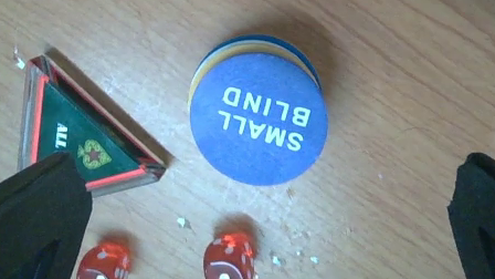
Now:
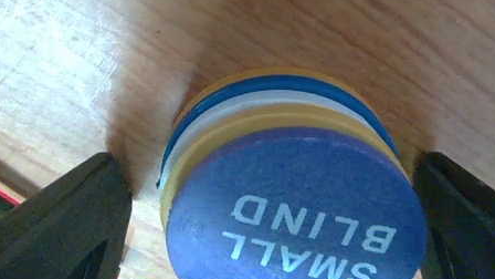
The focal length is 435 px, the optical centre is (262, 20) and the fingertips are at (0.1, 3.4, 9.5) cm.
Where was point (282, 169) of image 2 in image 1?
[247, 72]
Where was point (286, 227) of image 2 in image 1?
[251, 108]
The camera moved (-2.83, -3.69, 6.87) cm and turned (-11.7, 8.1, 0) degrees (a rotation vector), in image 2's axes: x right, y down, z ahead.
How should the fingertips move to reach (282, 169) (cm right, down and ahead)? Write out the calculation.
Match in image 1: (247, 72)
Lens distortion: small
Corrected for the turn = (247, 72) rotated by (11.7, -8.1, 0) degrees = (185, -17)
Shift in y = -17 - 169 = -186 px
Pixels from centre = -17 - 20 = -37 px
Depth = (focal length * move down - pixels from centre * move ahead) / shift = (435 * (-3.69) - (-37) * 6.87) / (-186) = (-1605.15 - (-254.19)) / (-186) = -1350.96 / (-186) = 7.3 cm
Right of the camera = (x - centre x) * depth / focal length = (282 - 262) * 7.3 / 435 = 0.3 cm
Down from the camera = (y - centre y) * depth / focal length = (169 - 20) * 7.3 / 435 = 2.5 cm
Offset = (right, down, depth) - fingertips = (0.3, 2.5, 7.3) - (0.1, 3.4, 9.5) = (0.2, -0.9, -2.2) cm
Is that point where the fingertips would close? maybe
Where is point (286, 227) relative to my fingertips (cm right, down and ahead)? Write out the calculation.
Match in image 1: (251, 108)
Lens distortion: small
Corrected for the turn = (251, 108) rotated by (11.7, -8.1, 0) degrees = (189, 18)
Shift in y = 18 - 227 = -209 px
Pixels from centre = 18 - 20 = -2 px
Depth = (focal length * move down - pixels from centre * move ahead) / shift = (435 * (-3.69) - (-2) * 6.87) / (-209) = (-1605.15 - (-13.74)) / (-209) = -1591.41 / (-209) = 7.6 cm
Right of the camera = (x - centre x) * depth / focal length = (286 - 262) * 7.6 / 435 = 0.4 cm
Down from the camera = (y - centre y) * depth / focal length = (227 - 20) * 7.6 / 435 = 3.6 cm
Offset = (right, down, depth) - fingertips = (0.4, 3.6, 7.6) - (0.1, 3.4, 9.5) = (0.3, 0.2, -1.9) cm
Is that point where the fingertips would close? yes
